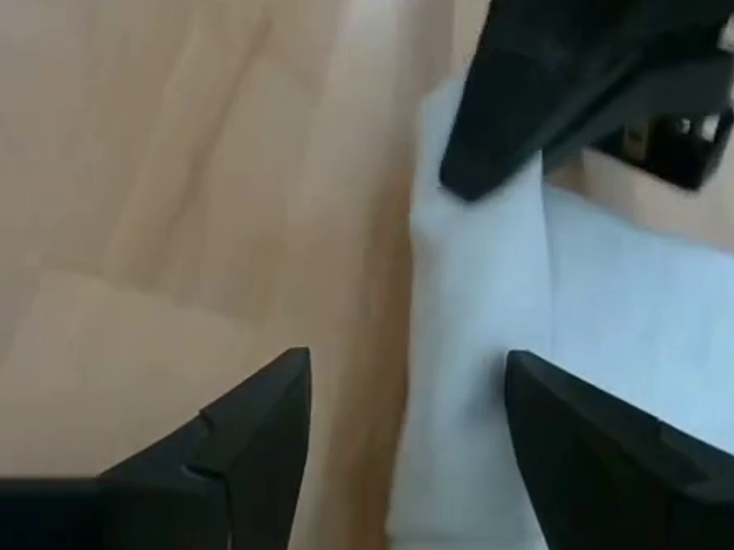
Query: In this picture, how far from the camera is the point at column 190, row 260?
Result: roughly 12.6 centimeters
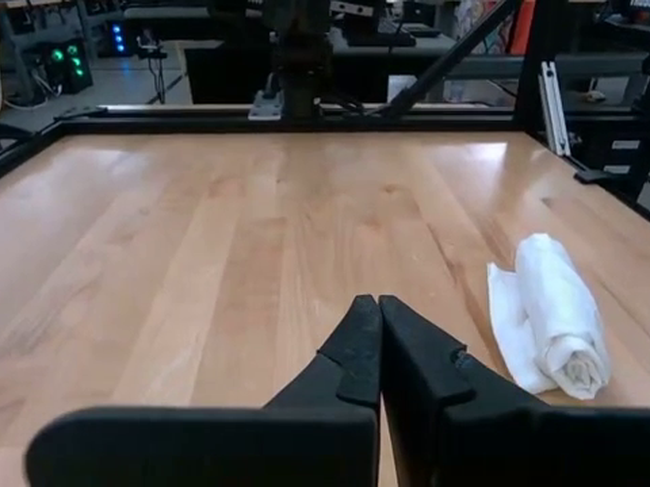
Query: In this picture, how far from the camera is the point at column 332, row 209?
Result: roughly 47.0 centimeters
